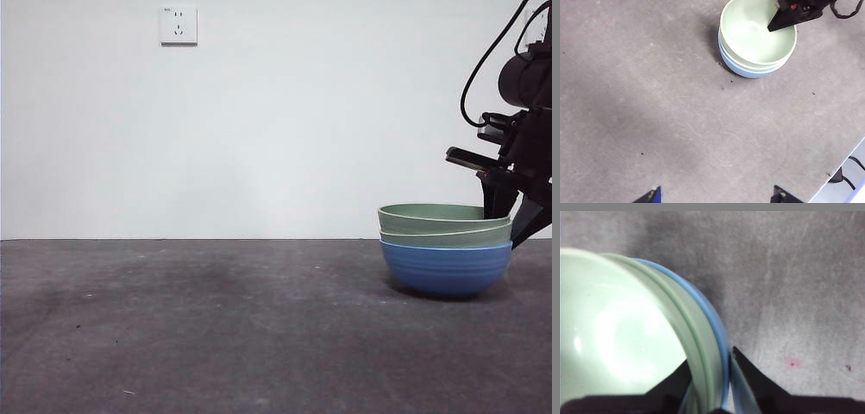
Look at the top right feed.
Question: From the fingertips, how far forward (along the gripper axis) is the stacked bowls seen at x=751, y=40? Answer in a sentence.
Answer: Counting only the direction the gripper points, the stacked bowls seen at x=751, y=40 is ahead of the jaw tips by 43.3 cm.

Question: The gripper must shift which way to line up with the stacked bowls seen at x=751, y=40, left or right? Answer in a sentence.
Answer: To line up with the stacked bowls seen at x=751, y=40, the gripper must shift right.

